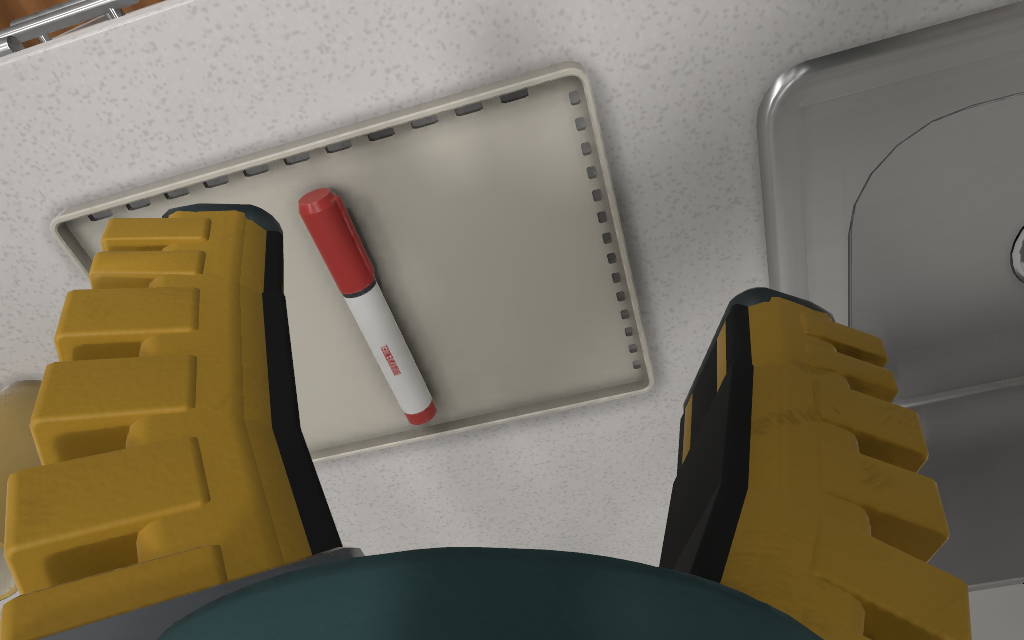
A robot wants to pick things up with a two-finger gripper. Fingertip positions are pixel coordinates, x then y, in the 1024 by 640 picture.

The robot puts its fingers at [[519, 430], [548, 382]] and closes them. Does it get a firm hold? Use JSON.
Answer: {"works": false, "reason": "off_balance"}

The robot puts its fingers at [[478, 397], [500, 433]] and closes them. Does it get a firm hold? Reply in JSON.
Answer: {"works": true}

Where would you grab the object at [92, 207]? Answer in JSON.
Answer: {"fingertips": [[363, 83], [387, 160]]}

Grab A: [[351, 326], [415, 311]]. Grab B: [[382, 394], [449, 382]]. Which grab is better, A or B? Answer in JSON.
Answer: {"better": "A", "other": "off_balance"}

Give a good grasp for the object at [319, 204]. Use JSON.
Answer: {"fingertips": [[342, 318], [413, 300]]}

